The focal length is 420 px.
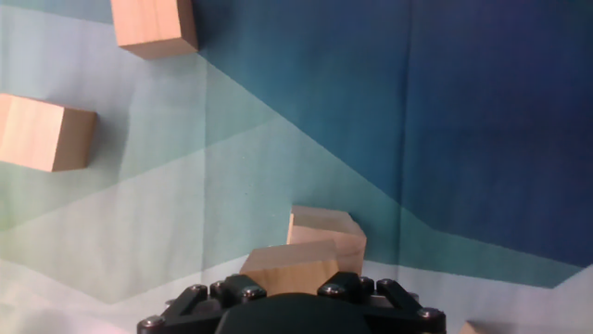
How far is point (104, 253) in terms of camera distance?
44.2cm

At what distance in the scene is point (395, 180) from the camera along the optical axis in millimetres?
435

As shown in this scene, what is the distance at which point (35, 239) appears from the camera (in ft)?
1.45

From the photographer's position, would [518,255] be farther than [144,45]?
Yes

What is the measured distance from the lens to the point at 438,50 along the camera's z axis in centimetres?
42.9

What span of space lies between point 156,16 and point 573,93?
0.41 metres

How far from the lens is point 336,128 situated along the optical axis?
0.43 m

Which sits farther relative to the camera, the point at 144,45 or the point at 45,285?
the point at 45,285

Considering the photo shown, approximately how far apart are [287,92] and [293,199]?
0.11m

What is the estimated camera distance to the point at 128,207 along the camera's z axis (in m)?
0.44

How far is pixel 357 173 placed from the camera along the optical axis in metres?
0.44

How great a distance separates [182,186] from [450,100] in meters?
0.29

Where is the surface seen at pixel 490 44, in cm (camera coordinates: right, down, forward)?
(19.4, -12.1, 42.8)

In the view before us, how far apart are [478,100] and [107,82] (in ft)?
1.25

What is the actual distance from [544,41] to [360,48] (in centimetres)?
18.6

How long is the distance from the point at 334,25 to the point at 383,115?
0.344ft

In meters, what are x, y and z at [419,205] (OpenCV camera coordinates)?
(0.125, 0.044, 0.436)

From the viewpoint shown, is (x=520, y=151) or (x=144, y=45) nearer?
(x=144, y=45)

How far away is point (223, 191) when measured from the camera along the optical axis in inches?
17.24

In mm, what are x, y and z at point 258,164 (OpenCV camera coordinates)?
(-43, 2, 436)

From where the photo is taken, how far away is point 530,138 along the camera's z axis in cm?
43.2
